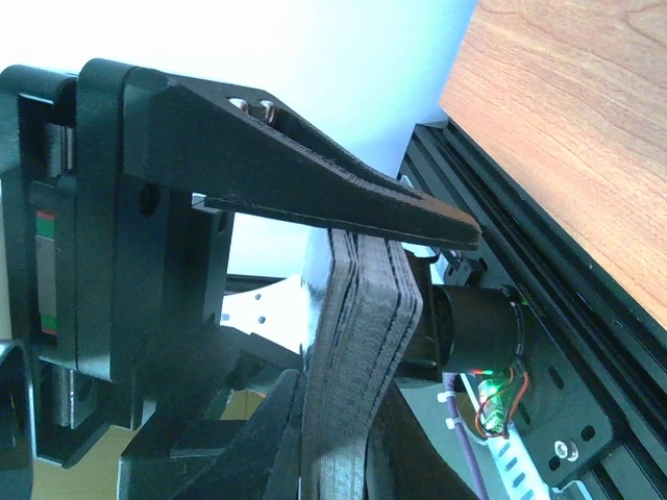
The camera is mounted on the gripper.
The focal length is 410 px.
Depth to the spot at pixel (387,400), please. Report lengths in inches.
2.9
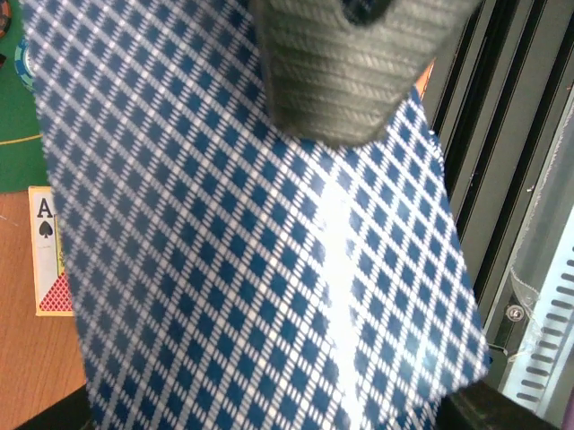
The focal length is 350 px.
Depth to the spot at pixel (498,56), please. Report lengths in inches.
9.8
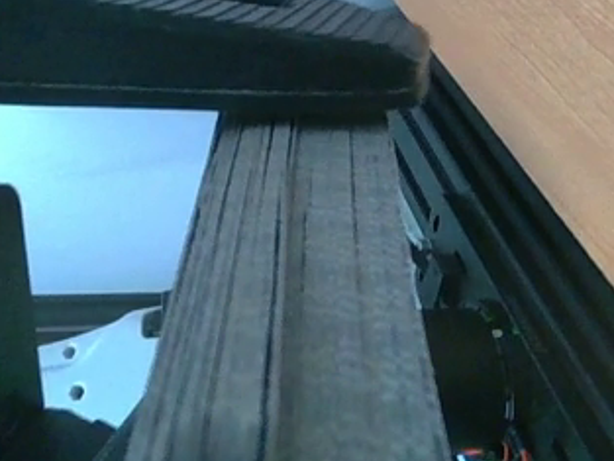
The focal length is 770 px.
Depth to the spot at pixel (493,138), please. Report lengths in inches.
14.8
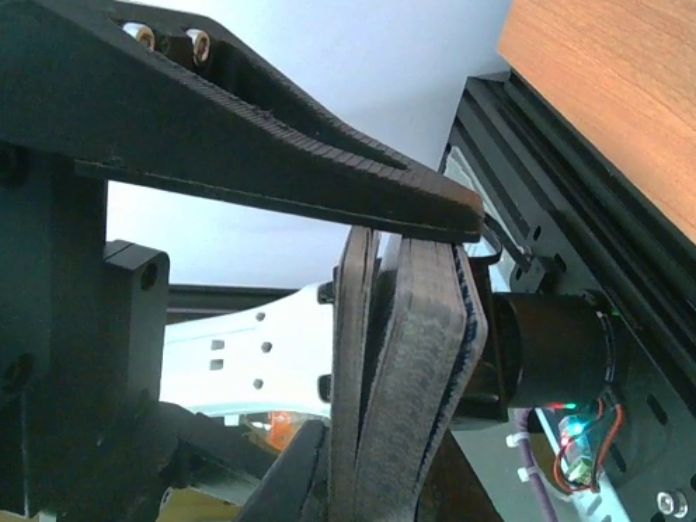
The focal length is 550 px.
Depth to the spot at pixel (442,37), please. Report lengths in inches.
18.8
